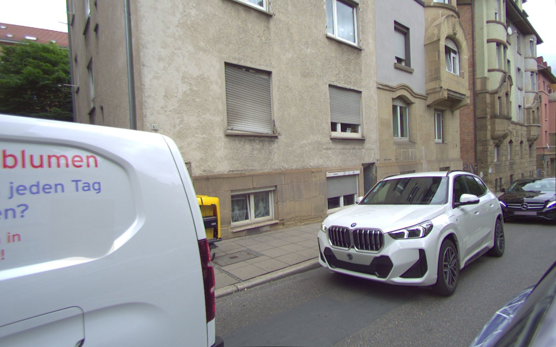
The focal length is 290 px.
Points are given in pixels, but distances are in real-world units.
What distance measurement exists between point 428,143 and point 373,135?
476 cm

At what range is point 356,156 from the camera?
10.2m

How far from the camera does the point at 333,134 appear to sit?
9.60 m

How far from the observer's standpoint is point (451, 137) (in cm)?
1576

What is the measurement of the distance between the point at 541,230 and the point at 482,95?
15794 mm

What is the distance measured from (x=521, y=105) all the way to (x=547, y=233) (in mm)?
25452

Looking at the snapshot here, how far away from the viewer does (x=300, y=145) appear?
8.48m

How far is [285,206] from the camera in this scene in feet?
26.0

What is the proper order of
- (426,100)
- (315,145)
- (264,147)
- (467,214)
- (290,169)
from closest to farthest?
(467,214) → (264,147) → (290,169) → (315,145) → (426,100)

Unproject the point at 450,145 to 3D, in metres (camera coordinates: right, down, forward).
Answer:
(9.57, -1.28, 15.65)

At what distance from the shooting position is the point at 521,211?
29.5ft

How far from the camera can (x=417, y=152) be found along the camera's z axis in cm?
1314

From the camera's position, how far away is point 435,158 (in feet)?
47.2

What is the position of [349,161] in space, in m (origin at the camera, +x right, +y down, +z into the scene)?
(2.61, -0.30, 9.93)

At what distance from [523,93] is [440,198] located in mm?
30875

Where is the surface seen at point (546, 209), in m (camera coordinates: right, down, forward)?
(7.90, 1.10, 8.36)

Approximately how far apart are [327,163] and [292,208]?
201cm

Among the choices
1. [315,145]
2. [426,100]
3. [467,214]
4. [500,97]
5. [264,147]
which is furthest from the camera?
[500,97]

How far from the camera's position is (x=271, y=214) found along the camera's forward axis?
7.94m

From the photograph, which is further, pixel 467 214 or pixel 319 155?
pixel 319 155

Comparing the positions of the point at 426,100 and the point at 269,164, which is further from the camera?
the point at 426,100

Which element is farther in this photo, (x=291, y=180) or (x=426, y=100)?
(x=426, y=100)

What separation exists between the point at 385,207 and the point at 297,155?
14.3ft
